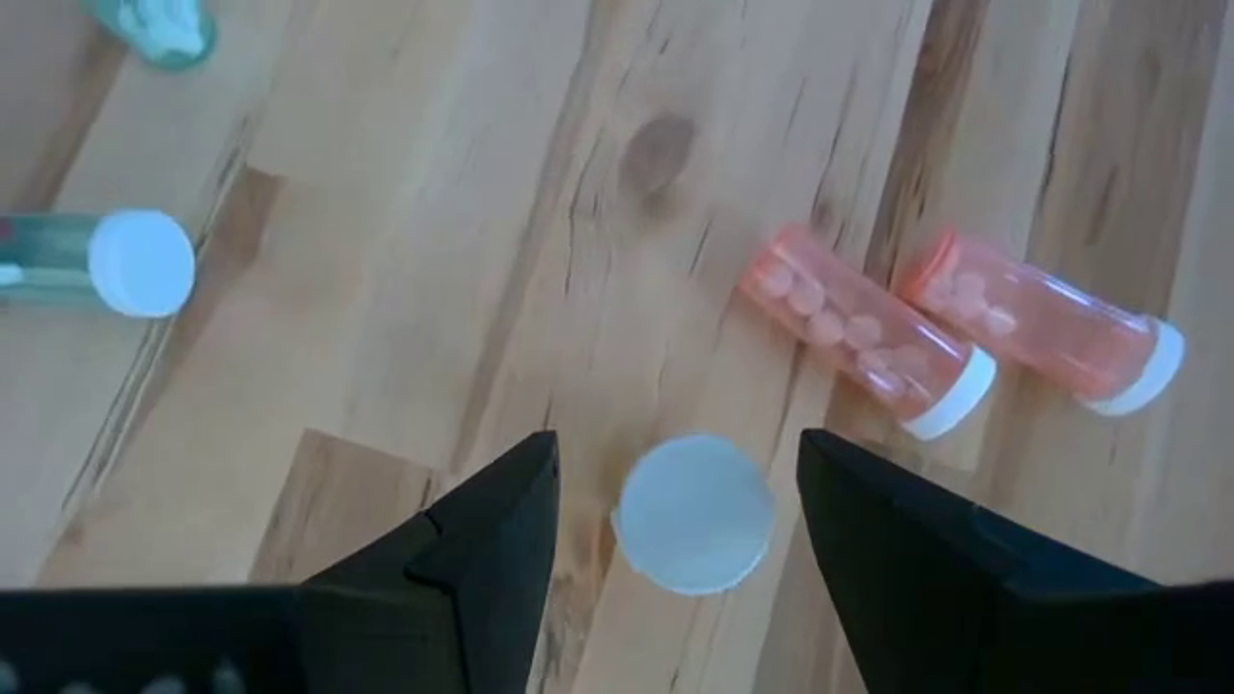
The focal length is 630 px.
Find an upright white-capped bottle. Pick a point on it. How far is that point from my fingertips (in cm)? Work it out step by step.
Where the fingertips would meet: pixel (689, 454), depth ~ 10.9 cm
Upright white-capped bottle: pixel (697, 511), depth ~ 10.6 cm
Forward = object depth - fingertip depth = 10.6 - 10.9 = -0.3 cm
Right of the fingertips ~ 0.1 cm
Down from the fingertips ~ 0.9 cm
Total distance = sqrt(forward**2 + right**2 + down**2) = sqrt((-0.3)**2 + 0.1**2 + 0.9**2) = 1.0 cm
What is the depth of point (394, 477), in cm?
16.3
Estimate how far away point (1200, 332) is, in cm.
17.7
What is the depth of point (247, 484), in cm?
16.1
